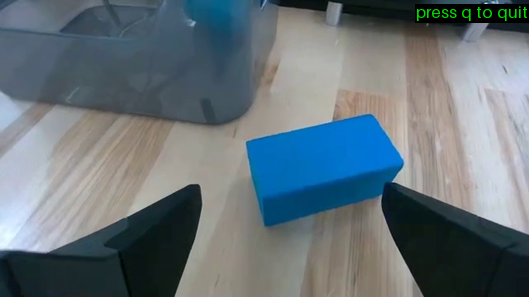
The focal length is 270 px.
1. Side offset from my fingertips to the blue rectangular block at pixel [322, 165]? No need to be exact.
Right 1 centimetre
